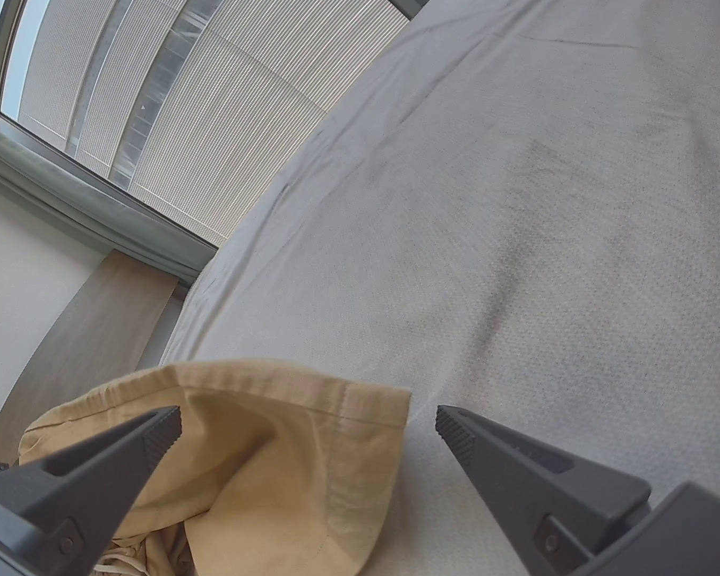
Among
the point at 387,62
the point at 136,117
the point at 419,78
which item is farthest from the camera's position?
the point at 136,117

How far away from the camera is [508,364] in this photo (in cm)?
10.9

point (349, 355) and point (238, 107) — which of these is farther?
point (238, 107)

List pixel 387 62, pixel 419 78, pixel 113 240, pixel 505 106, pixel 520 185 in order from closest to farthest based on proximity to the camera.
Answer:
pixel 520 185
pixel 505 106
pixel 419 78
pixel 387 62
pixel 113 240

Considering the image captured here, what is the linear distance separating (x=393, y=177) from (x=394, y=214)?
0.182 feet

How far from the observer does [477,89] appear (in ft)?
0.709

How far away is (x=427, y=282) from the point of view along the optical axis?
16.6cm

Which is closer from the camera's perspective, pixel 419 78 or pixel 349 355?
pixel 349 355

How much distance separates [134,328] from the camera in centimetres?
91.5

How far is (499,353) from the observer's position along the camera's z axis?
114mm

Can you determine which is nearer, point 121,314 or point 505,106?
point 505,106

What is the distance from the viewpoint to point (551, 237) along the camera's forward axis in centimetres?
11.8

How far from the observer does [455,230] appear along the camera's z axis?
0.169 m

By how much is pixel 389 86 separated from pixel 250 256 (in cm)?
43.1

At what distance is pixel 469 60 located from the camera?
25.1 cm

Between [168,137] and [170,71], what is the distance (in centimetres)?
27.8

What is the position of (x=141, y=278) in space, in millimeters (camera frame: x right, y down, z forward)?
(-1040, -32, 1063)

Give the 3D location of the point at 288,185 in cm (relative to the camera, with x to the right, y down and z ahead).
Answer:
(-16.9, -24.9, 62.3)

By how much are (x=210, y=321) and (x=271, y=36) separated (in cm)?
99.1

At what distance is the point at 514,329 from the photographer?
11.4 centimetres

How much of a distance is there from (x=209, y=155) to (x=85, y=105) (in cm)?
68.0

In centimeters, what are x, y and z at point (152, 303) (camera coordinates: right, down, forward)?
(-94.2, 8.5, 103.7)

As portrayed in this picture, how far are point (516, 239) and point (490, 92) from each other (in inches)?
6.36
